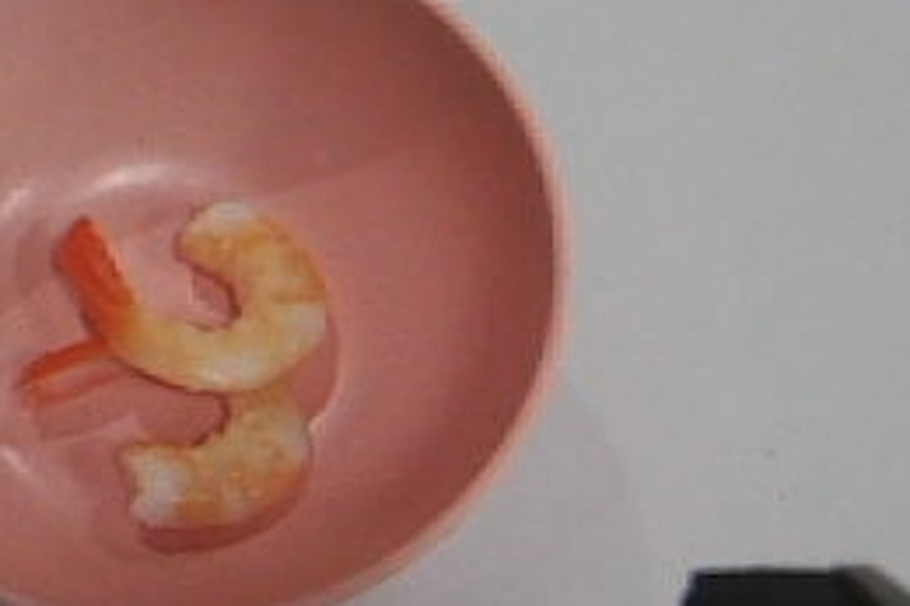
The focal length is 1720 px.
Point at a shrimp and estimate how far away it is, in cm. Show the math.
Pixel: (243, 471)
Edges: (130, 511), (306, 426)
Span in pixels = sqrt((306 - 130)^2 + (511 - 426)^2) = 195 px
True span ≈ 3.7 cm
Depth = focal length * true span / span in pixels = 1720 * 3.7 / 195 = 32.6 cm
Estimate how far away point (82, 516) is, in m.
0.318
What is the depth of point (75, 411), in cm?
33.2
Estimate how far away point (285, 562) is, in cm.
29.6
